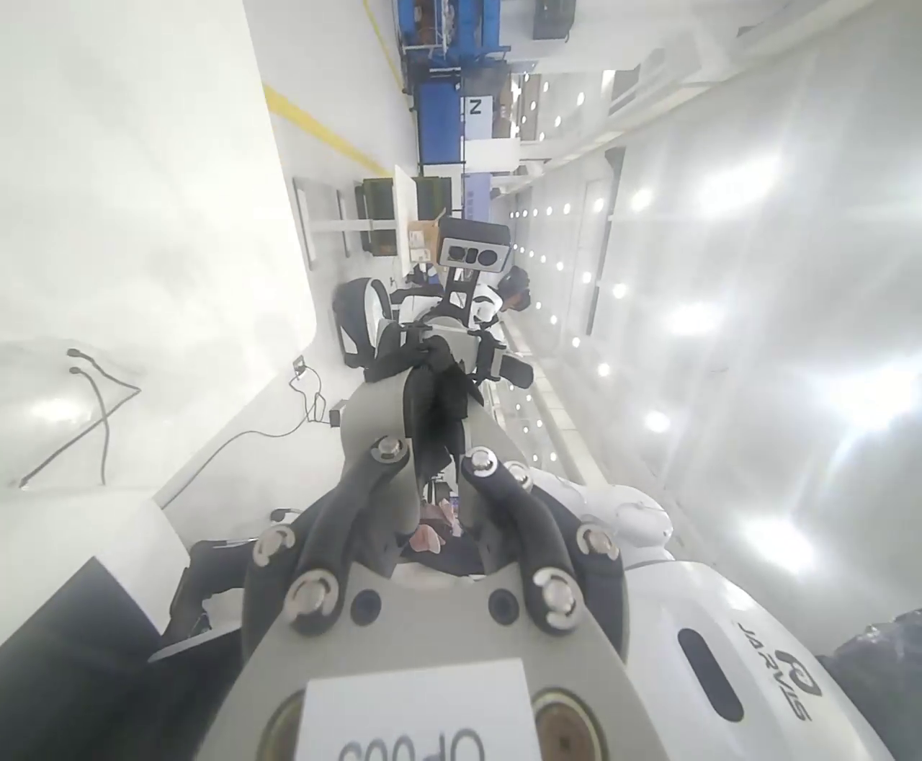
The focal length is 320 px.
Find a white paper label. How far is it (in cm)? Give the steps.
Position in the image: (472, 712)
Edges: (303, 710), (531, 710)
Apparent span = 531 − 303 = 228 px
Physical span ≈ 3.4 cm
Depth = focal length × physical span / apparent span = 320 × 3.4 / 228 = 4.8 cm
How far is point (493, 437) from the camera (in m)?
0.10
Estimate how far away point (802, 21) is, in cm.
308.6
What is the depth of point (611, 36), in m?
4.33
